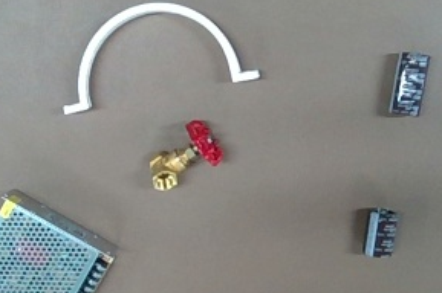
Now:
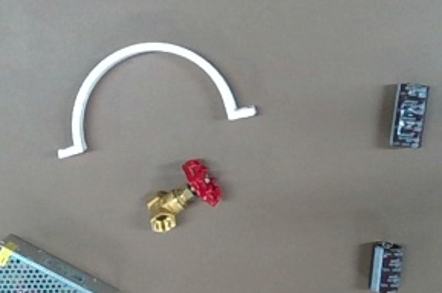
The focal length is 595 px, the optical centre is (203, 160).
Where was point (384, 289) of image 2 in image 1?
[378, 253]
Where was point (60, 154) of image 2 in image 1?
[65, 111]
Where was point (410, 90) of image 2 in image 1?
[411, 59]
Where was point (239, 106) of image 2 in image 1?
[243, 69]
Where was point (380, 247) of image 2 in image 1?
[375, 213]
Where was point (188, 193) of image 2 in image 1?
[191, 152]
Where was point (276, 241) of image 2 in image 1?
[274, 204]
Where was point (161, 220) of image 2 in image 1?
[163, 178]
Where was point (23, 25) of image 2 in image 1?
out of view
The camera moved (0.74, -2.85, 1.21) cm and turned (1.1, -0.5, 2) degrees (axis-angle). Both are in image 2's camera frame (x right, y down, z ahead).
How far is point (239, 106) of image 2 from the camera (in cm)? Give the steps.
In image 1: (243, 69)
Lens distortion: small
Corrected for the turn = (243, 69) rotated by (-1.1, 0.5, -2) degrees = (245, 79)
Shift in y = 79 − 106 = -27 px
Pixels from centre = 79 − 160 = -81 px
Depth = (focal length × move down − pixels from centre × move ahead) / shift = (595 × (-2.85) − (-81) × 1.21) / (-27) = (-1695.75 − (-98.01)) / (-27) = -1597.74 / (-27) = 59.2 cm
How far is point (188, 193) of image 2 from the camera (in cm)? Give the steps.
In image 1: (191, 152)
Lens distortion: small
Corrected for the turn = (191, 152) rotated by (-1.1, 0.5, -2) degrees = (196, 164)
Shift in y = 164 − 193 = -29 px
Pixels from centre = 164 − 160 = 4 px
Depth = (focal length × move down − pixels from centre × move ahead) / shift = (595 × (-2.85) − 4 × 1.21) / (-29) = (-1695.75 − 4.84) / (-29) = -1700.59 / (-29) = 58.6 cm
